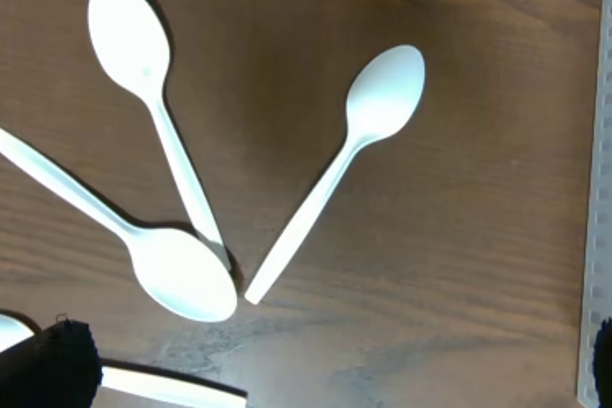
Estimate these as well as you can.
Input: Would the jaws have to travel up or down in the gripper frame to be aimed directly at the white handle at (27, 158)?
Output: Down.
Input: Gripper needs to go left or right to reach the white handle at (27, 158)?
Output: Left.
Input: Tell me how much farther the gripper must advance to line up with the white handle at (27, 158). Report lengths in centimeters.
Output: 18.6 cm.
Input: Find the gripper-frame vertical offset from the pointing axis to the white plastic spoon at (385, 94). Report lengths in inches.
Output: 1.1 in down.
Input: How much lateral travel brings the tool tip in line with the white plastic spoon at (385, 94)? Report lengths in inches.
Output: 1.0 in right.
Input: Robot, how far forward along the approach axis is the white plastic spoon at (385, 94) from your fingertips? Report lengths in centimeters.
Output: 21.8 cm.
